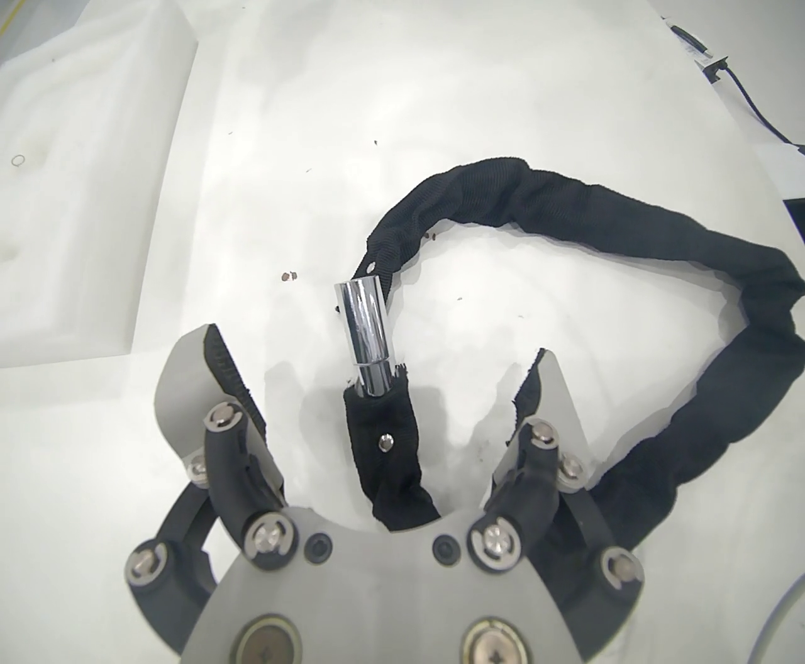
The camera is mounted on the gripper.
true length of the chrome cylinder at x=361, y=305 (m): 0.048
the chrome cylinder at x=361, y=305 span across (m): 0.016
